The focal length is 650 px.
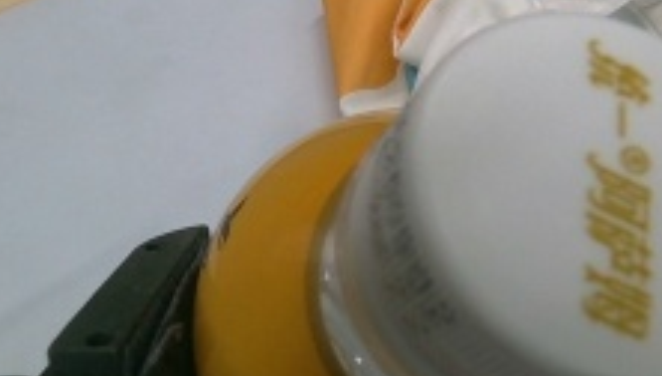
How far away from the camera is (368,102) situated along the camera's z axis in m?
0.330

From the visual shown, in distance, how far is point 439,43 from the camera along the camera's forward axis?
298mm

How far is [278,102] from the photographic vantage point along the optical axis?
1.155 feet

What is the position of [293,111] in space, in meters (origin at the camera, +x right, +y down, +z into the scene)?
(-0.020, -0.040, 0.352)

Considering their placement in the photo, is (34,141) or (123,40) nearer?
(34,141)

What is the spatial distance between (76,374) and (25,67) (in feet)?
0.997

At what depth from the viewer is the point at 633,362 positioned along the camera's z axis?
0.044 metres

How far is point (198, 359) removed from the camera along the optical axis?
8.3 centimetres

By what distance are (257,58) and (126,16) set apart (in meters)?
0.072

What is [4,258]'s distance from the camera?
300 mm

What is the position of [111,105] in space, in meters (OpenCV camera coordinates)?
(-0.111, -0.041, 0.334)

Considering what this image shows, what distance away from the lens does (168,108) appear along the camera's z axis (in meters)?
0.339

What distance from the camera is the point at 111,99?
335 mm

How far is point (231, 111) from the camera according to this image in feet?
1.133

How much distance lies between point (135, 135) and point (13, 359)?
0.394ft

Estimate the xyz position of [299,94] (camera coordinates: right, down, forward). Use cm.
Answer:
(-1.7, -5.0, 35.6)

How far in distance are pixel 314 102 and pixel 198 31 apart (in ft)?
0.240

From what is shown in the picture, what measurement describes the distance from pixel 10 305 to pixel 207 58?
0.157 metres

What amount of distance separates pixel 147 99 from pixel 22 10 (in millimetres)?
79
